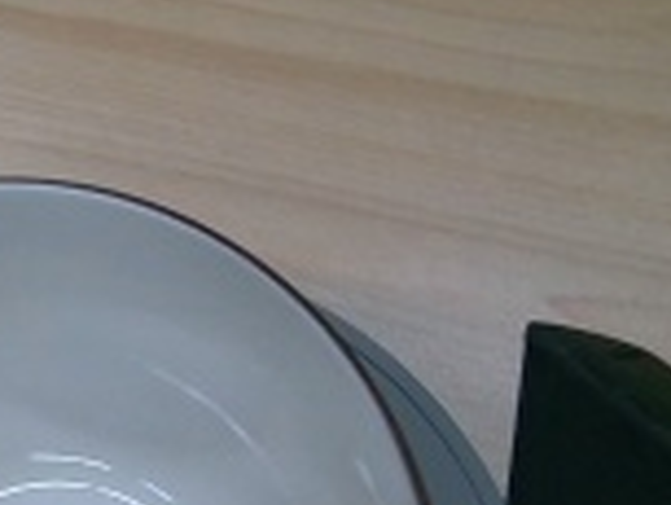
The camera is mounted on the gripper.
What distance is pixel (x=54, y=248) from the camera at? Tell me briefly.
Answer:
About 12.9 cm.
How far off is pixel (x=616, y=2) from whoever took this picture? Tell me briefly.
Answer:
Depth: 23.5 cm.
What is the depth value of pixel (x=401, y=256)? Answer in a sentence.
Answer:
Its depth is about 20.3 cm.
